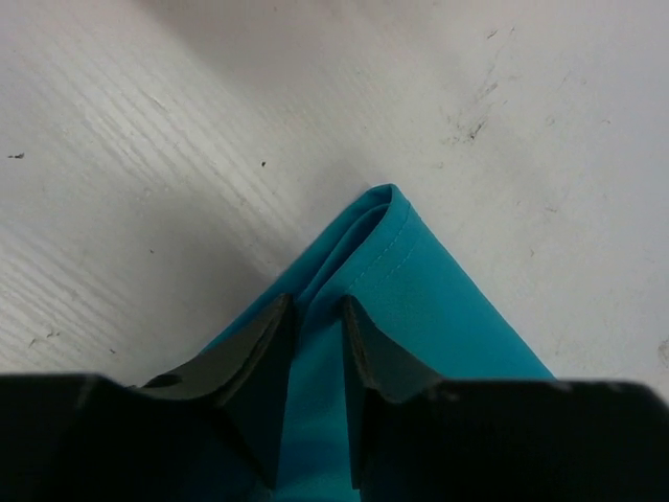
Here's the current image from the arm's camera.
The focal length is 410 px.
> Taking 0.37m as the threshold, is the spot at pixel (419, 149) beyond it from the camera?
No.
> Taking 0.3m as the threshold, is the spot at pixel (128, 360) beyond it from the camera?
No.
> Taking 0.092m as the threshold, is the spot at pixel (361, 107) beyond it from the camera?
Yes.
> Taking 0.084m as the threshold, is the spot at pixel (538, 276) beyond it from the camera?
Yes.
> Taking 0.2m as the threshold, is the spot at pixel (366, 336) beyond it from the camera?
No.
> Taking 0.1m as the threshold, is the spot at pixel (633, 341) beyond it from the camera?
Yes.
